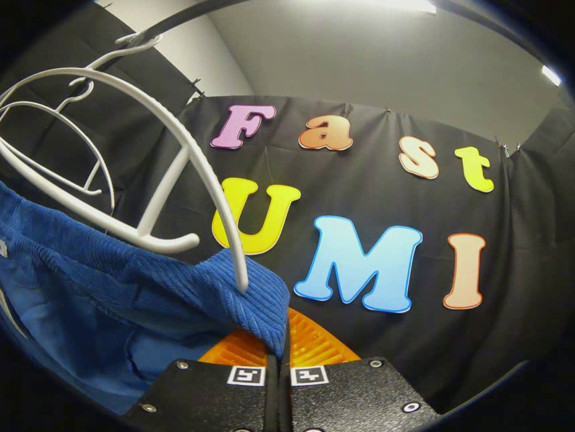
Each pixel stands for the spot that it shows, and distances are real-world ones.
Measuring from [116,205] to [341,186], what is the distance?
3.673ft

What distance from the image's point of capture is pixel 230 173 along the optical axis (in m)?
0.867

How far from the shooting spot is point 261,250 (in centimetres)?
71.6

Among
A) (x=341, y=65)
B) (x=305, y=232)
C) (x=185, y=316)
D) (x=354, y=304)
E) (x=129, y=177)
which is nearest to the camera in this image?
(x=185, y=316)

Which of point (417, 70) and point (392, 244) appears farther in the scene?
point (417, 70)

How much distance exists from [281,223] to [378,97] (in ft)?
7.550

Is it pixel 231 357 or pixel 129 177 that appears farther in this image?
pixel 129 177

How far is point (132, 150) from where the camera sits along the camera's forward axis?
2.949 feet

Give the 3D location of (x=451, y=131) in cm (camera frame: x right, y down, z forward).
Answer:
(82.2, -46.7, 75.8)

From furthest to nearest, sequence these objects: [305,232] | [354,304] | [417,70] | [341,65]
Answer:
[341,65]
[417,70]
[305,232]
[354,304]

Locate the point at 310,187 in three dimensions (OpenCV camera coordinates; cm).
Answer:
(8.7, -11.9, 77.8)

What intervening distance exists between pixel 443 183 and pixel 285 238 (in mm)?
658

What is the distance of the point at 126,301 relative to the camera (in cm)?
13.3

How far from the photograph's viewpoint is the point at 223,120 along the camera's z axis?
994 mm

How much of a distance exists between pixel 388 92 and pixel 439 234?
218.3cm

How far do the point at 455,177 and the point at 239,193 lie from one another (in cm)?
88.9

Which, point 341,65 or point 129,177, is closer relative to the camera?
point 129,177

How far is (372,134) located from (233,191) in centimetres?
65.7

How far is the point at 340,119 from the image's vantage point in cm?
88.0

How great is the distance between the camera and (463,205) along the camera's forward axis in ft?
1.988

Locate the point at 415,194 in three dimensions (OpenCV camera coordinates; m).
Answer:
(0.468, -0.085, 0.682)

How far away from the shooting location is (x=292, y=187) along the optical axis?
79.2cm

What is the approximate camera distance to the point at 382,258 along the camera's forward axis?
609mm
